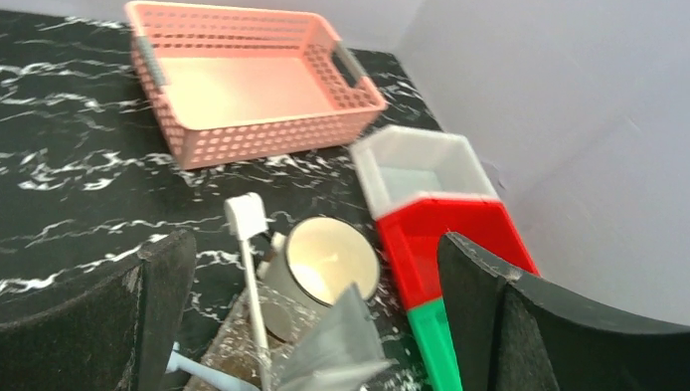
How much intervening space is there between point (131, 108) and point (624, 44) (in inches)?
24.86

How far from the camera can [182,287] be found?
0.443ft

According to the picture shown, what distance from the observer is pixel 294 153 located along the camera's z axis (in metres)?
0.590

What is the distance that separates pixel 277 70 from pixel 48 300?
2.078 ft

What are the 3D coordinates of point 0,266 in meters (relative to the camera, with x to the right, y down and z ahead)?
(-0.294, 0.060, 0.358)

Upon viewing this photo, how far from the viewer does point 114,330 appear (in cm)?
9.2

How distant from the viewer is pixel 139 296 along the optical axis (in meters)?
0.104

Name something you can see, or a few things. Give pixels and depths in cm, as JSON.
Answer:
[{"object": "blurred grey toothpaste tube", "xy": [337, 350], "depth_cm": 27.8}, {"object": "cream mug", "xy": [324, 263], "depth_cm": 36.1}, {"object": "slim white toothbrush", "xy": [252, 291], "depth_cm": 31.1}]

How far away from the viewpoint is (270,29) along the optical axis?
0.638 meters

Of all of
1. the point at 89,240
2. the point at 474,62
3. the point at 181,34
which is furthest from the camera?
the point at 474,62

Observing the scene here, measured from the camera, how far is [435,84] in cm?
80.8

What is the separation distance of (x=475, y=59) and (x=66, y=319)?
0.760m

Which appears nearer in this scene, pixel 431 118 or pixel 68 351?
pixel 68 351

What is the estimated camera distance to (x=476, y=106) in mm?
743

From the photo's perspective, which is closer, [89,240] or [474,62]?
[89,240]

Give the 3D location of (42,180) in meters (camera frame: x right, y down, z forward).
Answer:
(-0.299, -0.015, 0.416)

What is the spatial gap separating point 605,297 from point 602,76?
306 millimetres

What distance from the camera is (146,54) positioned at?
460 millimetres
